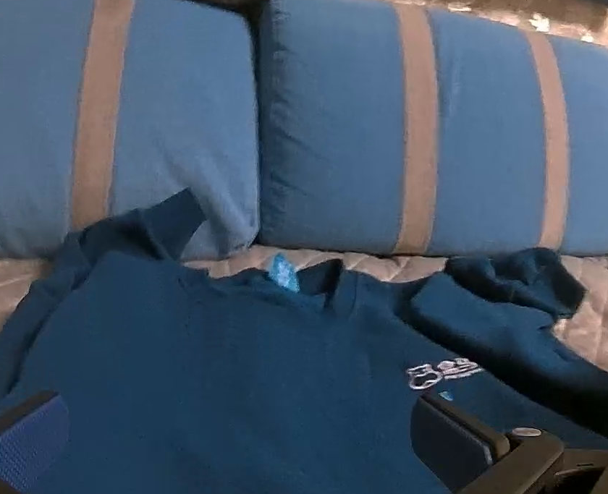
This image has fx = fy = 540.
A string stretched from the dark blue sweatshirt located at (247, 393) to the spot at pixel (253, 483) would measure 3.3 inches.
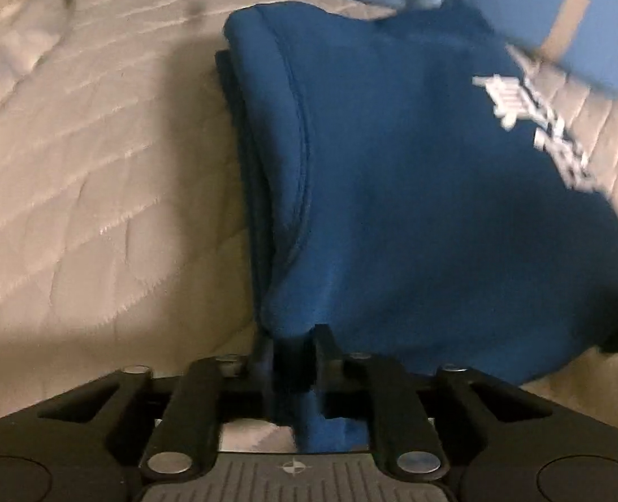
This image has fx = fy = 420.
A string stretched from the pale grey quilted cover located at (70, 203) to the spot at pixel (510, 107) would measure 10.5 inches.
